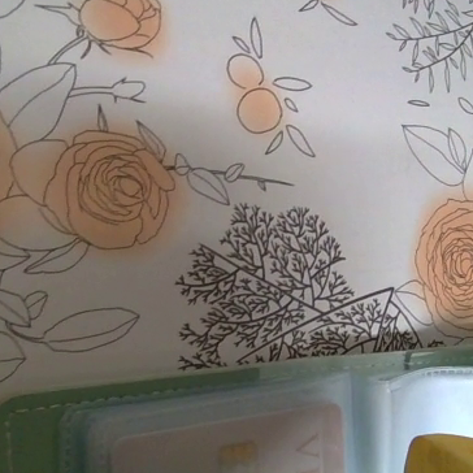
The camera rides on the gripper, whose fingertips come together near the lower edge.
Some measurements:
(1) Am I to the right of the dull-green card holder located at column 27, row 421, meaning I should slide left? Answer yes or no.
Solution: Yes.
